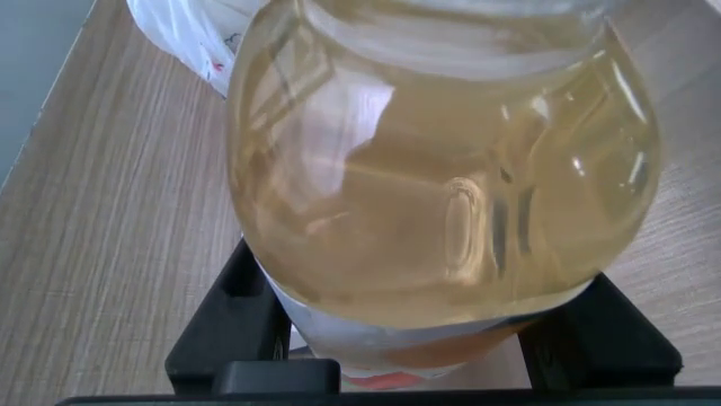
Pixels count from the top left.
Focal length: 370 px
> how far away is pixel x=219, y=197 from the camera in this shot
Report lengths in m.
It's roughly 0.264 m from the lens.
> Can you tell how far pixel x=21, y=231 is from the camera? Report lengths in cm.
19.3 cm or so.
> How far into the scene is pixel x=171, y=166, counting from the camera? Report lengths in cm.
Roughly 25.6 cm.
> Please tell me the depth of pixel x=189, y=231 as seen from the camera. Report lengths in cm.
Roughly 24.1 cm.
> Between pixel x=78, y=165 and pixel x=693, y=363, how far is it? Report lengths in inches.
That's roughly 17.0 in.
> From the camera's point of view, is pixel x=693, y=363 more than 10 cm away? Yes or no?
Yes.
